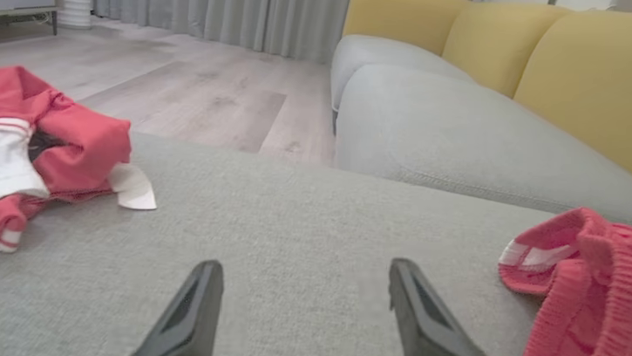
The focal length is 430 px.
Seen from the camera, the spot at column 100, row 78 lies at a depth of 198.6 cm.
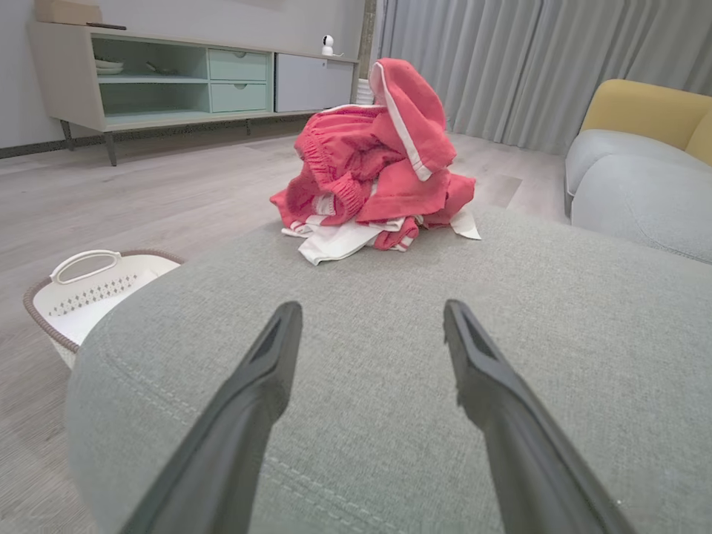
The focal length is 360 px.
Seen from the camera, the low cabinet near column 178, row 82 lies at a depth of 170.7 cm.
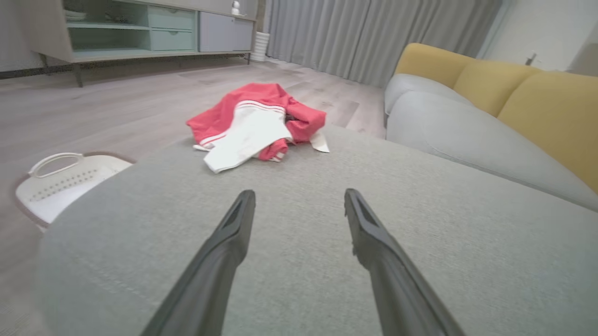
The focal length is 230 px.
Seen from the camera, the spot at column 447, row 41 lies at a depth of 298.3 cm.
